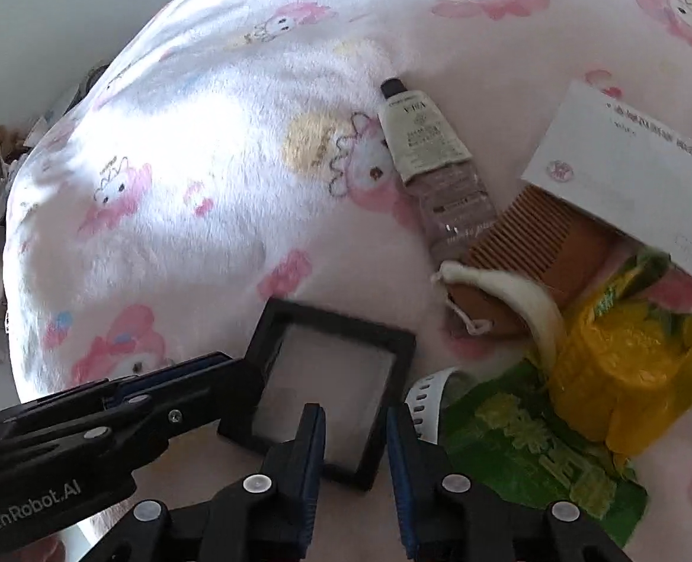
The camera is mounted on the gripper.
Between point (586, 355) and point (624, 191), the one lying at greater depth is point (624, 191).
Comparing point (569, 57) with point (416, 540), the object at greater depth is point (569, 57).
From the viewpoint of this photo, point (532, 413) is 127mm away.
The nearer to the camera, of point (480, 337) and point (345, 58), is point (480, 337).
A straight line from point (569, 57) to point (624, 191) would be 98mm long.
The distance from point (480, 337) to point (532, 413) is 40mm.
